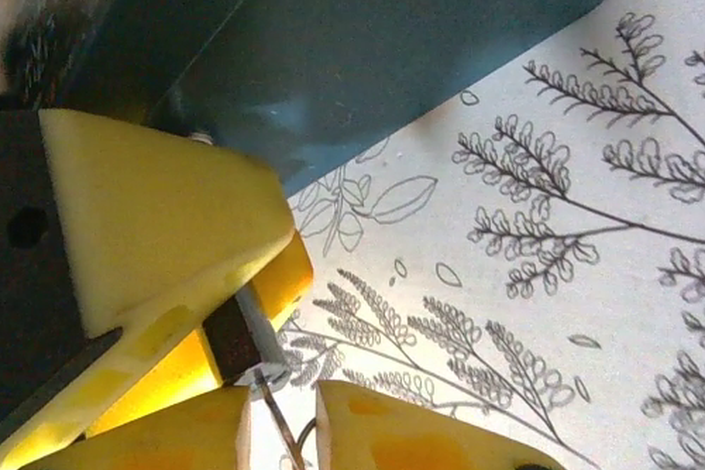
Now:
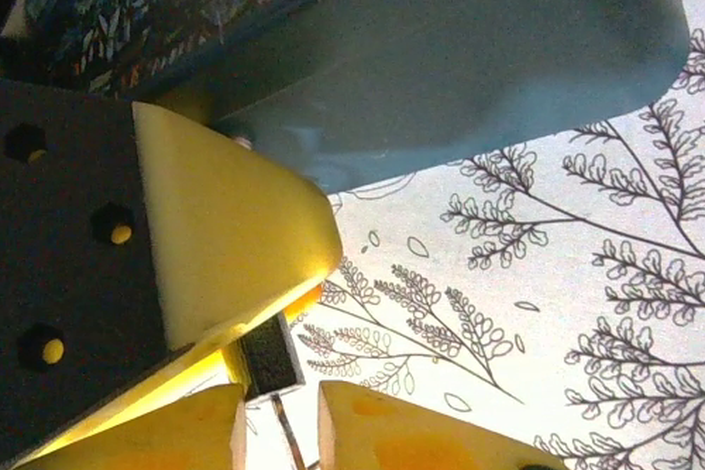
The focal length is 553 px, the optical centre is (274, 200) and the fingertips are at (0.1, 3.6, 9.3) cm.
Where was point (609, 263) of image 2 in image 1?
[683, 280]
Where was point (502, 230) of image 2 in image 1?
[541, 247]
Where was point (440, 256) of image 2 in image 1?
[474, 284]
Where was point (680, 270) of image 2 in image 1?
out of view
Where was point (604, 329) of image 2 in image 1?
[689, 369]
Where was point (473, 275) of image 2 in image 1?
[514, 305]
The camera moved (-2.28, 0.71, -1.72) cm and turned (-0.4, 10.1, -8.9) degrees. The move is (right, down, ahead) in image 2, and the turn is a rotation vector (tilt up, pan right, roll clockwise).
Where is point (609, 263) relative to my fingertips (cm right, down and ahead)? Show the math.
In image 1: (683, 280)
Lens distortion: small
Corrected for the turn = (683, 280) rotated by (0.4, -10.1, 8.9) degrees = (534, 317)
Parallax in x = 534 − 609 = -75 px
Pixels from centre = 534 − 274 = 260 px
Depth = (focal length × move right − pixels from centre × move ahead) / parallax = (553 × (-2.28) − 260 × (-1.72)) / (-75) = (-1260.84 − (-447.2)) / (-75) = -813.64 / (-75) = 10.8 cm
Right of the camera = (x − centre x) × depth / focal length = (609 − 274) × 10.8 / 553 = 6.5 cm
Down from the camera = (y − centre y) × depth / focal length = (263 − 200) × 10.8 / 553 = 1.2 cm
From the fingertips = (right, down, depth) − fingertips = (6.5, 1.2, 10.8) − (0.1, 3.6, 9.3) = (6.4, -2.4, 1.5) cm
Between the fingers? no
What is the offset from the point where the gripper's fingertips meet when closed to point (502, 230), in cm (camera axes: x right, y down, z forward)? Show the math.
In image 1: (541, 247)
Lens distortion: small
Corrected for the turn = (541, 247) rotated by (0.4, -10.1, 8.9) degrees = (420, 271)
Parallax in x = 420 − 502 = -82 px
Pixels from centre = 420 − 274 = 146 px
Depth = (focal length × move right − pixels from centre × move ahead) / parallax = (553 × (-2.28) − 146 × (-1.72)) / (-82) = (-1260.84 − (-251.12)) / (-82) = -1009.72 / (-82) = 12.3 cm
Right of the camera = (x − centre x) × depth / focal length = (502 − 274) × 12.3 / 553 = 5.1 cm
Down from the camera = (y − centre y) × depth / focal length = (230 − 200) × 12.3 / 553 = 0.7 cm
From the fingertips = (right, down, depth) − fingertips = (5.1, 0.7, 12.3) − (0.1, 3.6, 9.3) = (5.0, -2.9, 3.0) cm
Between the fingers? no
